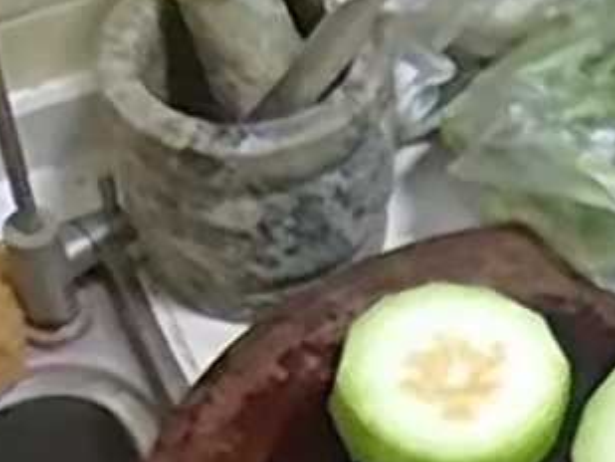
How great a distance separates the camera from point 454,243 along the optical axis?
0.73m

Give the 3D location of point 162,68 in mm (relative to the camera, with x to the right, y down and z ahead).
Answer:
(-70, -78, 733)

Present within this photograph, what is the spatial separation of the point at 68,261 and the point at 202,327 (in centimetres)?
7.4

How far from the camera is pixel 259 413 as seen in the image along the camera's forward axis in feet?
2.19

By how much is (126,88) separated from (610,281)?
0.24 meters

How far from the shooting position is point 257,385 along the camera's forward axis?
0.68 meters

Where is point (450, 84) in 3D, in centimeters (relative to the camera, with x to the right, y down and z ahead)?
(7.5, -7.7, 78.8)

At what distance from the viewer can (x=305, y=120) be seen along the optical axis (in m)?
0.67

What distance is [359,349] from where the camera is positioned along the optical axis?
662 millimetres

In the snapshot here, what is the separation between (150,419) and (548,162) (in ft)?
0.78

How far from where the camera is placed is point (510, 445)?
63.2 cm

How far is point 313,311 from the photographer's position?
71.0cm

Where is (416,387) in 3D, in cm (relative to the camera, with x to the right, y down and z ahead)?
(4.8, 6.8, 64.9)

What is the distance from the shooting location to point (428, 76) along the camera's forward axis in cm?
75.4

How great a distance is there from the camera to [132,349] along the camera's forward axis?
0.77 m
